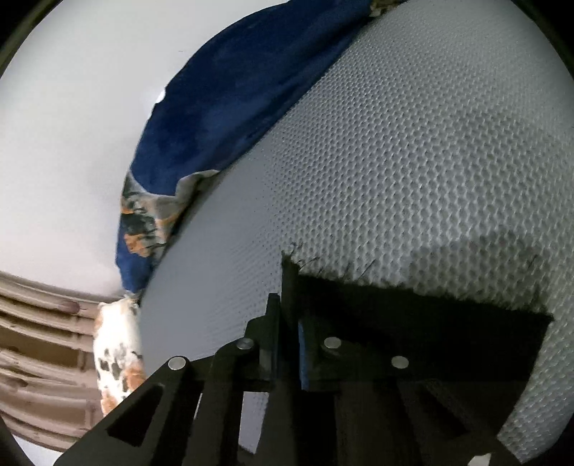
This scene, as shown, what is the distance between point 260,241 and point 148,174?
0.187 metres

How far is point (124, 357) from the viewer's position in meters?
0.559

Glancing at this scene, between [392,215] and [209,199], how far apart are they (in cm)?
23.6

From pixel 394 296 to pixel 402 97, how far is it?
0.115 metres

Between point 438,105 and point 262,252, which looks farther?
point 262,252

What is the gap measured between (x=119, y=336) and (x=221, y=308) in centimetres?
73.1

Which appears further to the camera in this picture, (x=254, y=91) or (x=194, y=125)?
(x=194, y=125)

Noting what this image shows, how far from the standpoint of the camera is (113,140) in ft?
0.813

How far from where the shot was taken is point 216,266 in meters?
0.226

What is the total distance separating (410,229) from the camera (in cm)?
9.2

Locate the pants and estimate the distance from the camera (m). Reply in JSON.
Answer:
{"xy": [412, 315], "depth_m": 0.085}

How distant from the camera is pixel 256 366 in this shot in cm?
6.9

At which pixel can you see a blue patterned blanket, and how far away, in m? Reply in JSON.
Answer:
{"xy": [215, 118], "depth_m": 0.181}

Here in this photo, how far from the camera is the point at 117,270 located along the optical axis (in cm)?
62.6

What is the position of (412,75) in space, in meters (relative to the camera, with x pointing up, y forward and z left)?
(0.110, 0.094, -0.082)

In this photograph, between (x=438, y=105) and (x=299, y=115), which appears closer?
(x=438, y=105)

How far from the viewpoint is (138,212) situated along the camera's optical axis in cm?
29.4

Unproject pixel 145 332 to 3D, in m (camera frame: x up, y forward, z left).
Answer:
(-0.267, 0.527, 0.418)

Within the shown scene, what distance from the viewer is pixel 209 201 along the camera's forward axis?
0.273m

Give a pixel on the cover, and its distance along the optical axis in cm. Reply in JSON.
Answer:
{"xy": [412, 161], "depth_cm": 9.5}
